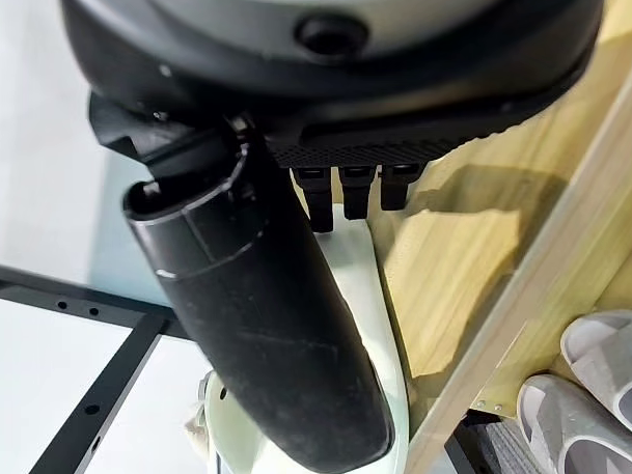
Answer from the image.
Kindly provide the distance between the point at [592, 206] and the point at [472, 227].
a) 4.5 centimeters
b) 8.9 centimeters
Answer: a
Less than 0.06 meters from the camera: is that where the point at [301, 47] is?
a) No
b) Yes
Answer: b
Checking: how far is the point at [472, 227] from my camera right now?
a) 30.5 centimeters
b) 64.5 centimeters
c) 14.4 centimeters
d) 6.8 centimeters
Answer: c
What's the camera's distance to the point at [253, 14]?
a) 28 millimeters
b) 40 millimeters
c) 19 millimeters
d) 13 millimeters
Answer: b
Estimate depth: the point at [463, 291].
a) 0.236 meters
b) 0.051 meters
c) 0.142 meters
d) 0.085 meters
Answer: c
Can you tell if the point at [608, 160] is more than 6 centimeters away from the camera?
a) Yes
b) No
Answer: a
